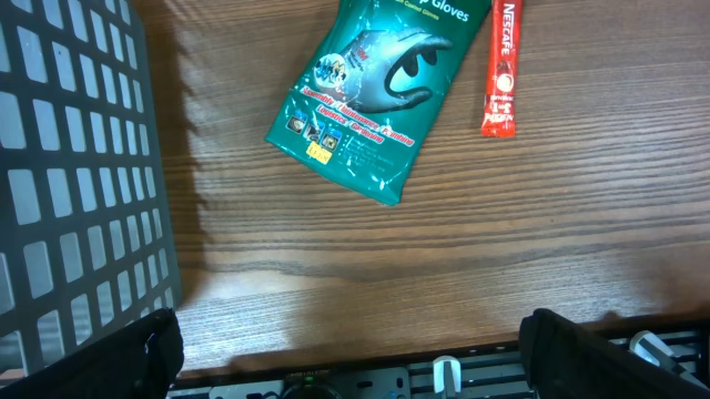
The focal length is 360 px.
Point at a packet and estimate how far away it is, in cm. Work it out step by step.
Location: (356, 116)
Endpoints: (318, 47), (441, 105)
Apparent span = sqrt((441 - 318)**2 + (105 - 47)**2) = 136 px
Actual span ~ 12.6 cm
Distance = focal length * actual span / apparent span = 360 * 12.6 / 136 = 33.4 cm
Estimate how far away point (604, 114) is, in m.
0.355
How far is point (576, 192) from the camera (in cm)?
36.2
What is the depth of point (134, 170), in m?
0.278
